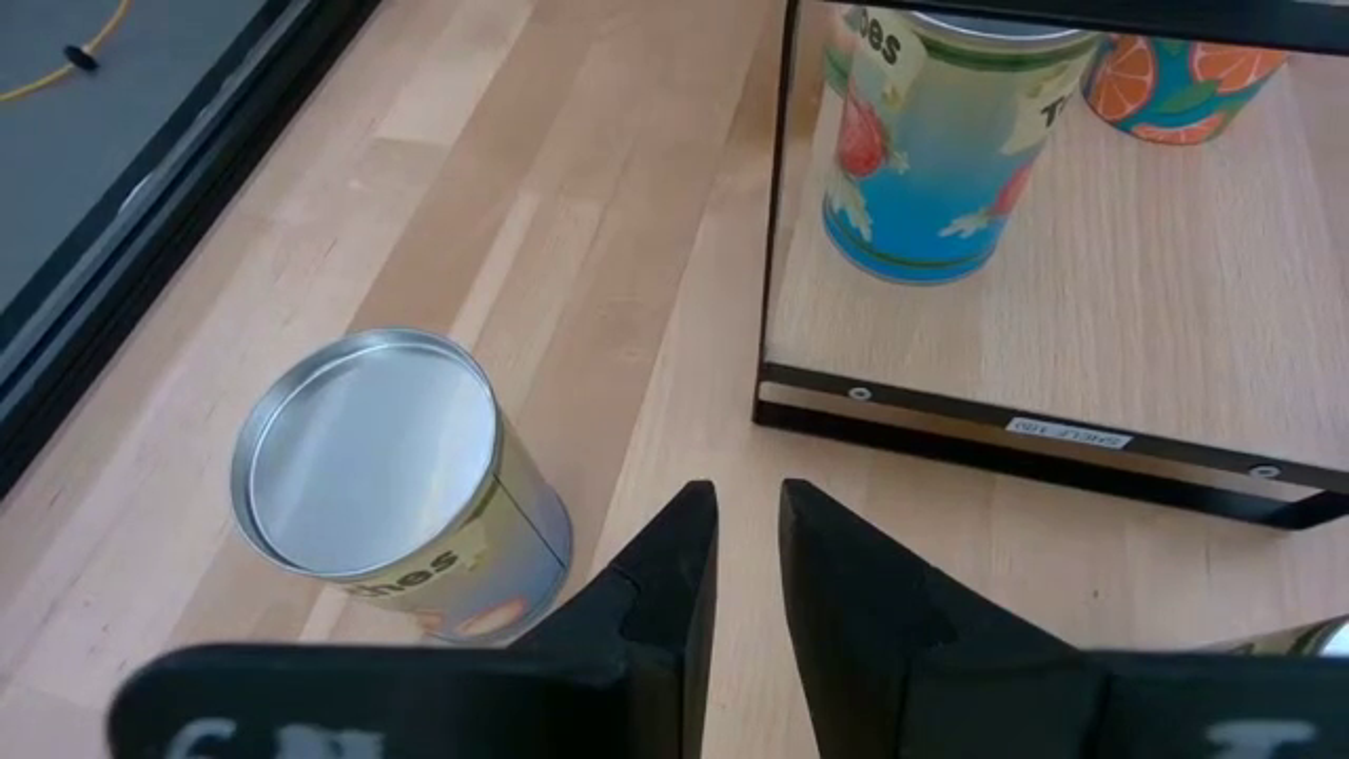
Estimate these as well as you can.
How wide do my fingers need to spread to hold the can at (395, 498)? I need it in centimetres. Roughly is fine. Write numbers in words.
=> Seven centimetres
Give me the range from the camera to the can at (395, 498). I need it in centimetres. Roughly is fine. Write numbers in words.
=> Seventeen centimetres
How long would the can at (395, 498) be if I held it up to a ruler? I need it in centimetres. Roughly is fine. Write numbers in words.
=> Eleven centimetres
